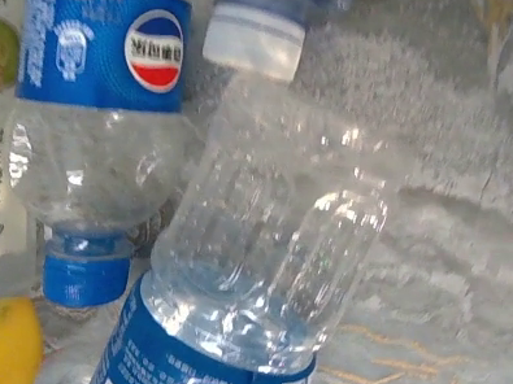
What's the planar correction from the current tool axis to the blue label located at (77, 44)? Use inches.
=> 2.6 inches left, then 1.1 inches up
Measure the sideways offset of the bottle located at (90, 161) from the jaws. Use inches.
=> 2.5 inches left
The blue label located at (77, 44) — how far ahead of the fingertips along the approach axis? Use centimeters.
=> 8.4 centimeters
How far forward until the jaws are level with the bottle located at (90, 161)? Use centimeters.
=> 7.3 centimeters
